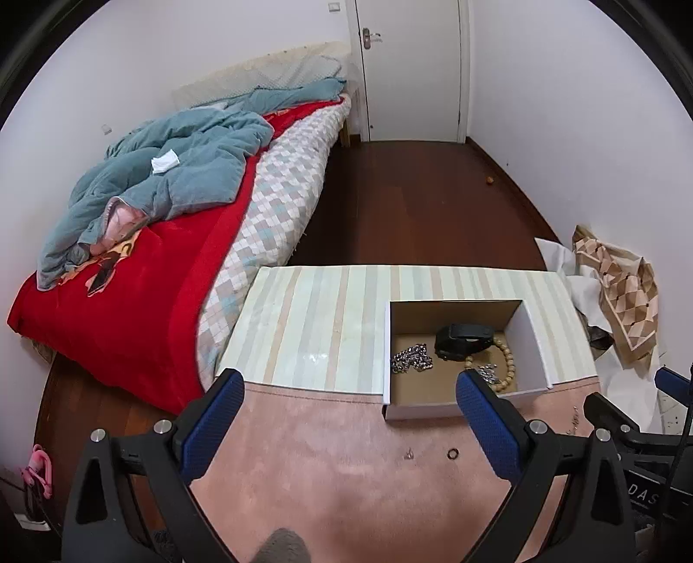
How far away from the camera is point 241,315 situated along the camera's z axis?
401 millimetres

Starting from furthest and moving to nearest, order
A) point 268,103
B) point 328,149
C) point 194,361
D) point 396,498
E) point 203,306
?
point 268,103, point 328,149, point 203,306, point 194,361, point 396,498

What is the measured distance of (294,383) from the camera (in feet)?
1.064

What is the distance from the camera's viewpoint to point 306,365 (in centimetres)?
34.0

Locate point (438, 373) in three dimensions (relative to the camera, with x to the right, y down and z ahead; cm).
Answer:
(11.4, 10.1, 31.2)

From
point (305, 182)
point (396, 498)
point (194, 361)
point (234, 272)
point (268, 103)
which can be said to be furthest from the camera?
point (268, 103)

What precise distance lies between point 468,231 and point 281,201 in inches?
37.60

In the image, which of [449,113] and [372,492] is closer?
[372,492]

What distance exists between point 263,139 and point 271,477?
899 millimetres

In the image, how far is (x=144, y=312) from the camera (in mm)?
349

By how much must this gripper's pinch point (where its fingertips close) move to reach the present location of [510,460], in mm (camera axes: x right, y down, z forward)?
(50, 16, -72)

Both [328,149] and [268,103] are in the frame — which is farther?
[268,103]

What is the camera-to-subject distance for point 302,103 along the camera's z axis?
1364mm

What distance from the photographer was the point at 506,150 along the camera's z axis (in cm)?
134.8

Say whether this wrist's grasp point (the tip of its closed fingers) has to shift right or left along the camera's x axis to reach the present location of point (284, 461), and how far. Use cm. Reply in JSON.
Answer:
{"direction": "left", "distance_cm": 7.4}

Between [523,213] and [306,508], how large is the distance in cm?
165.7

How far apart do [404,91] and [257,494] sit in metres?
2.450

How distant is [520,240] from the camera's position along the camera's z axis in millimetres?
1116

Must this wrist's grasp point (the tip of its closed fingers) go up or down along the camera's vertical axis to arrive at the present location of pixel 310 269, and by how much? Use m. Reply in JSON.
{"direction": "up", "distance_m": 0.077}

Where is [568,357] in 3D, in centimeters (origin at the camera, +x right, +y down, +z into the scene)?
(33.5, 9.6, 29.1)

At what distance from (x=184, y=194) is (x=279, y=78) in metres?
1.728

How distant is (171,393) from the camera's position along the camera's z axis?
1.298ft

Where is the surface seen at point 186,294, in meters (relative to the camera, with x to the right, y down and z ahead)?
(-0.253, 0.001, 0.361)

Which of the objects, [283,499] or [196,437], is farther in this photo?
[283,499]

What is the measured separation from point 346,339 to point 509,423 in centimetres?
29.8

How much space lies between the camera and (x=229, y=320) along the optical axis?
38.0cm

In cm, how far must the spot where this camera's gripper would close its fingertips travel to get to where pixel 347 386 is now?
20.3
